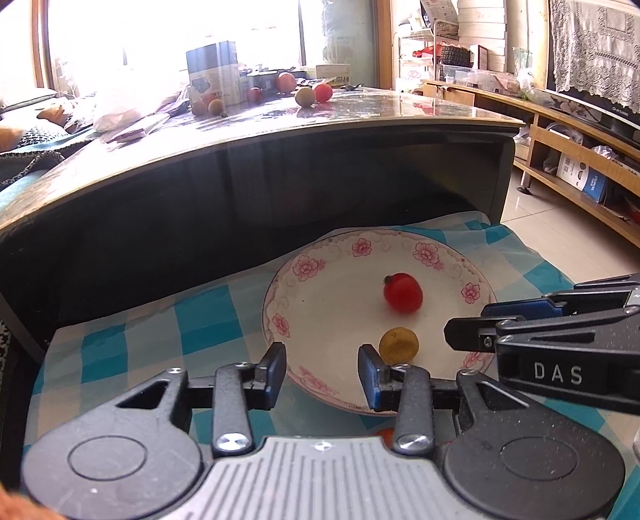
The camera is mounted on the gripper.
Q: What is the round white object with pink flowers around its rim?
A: It is a plate.
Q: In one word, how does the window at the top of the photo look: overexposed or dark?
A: Overexposed
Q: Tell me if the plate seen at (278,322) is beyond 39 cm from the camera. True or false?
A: False
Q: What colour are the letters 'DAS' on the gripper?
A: White
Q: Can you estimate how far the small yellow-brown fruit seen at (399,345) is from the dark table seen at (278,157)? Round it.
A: 16 cm
